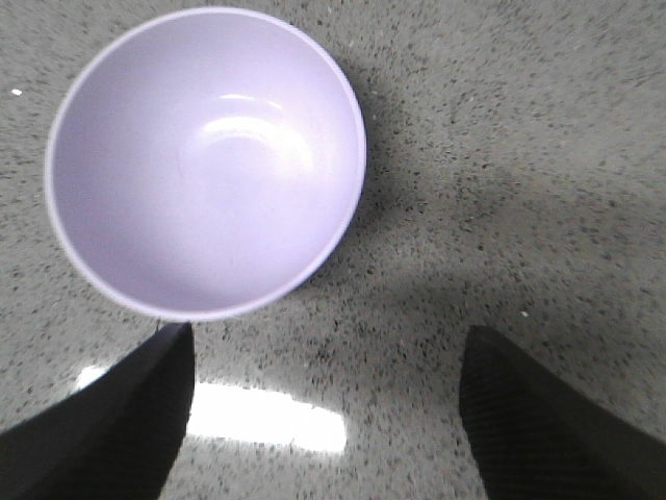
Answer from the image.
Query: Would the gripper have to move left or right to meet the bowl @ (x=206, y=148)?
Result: left
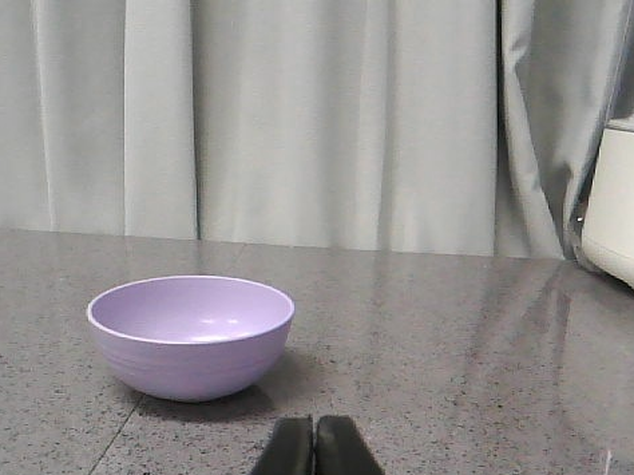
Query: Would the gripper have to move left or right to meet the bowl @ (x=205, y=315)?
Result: left
